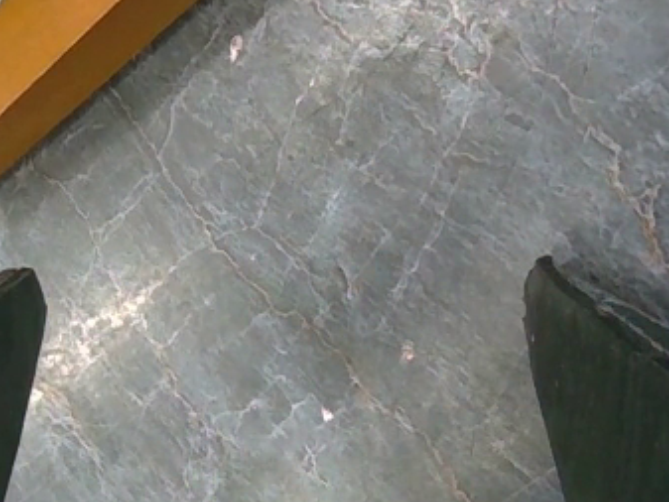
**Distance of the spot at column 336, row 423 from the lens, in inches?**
Close to 7.2 in.

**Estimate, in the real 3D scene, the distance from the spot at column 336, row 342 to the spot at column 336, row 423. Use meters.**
Around 0.018 m.

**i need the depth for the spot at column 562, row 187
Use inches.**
6.0 in, roughly.

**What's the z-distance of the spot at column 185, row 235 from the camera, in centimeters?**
I'd say 19.5 cm.

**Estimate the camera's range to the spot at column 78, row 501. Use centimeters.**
22.8 cm.

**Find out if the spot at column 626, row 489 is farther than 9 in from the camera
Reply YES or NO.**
NO

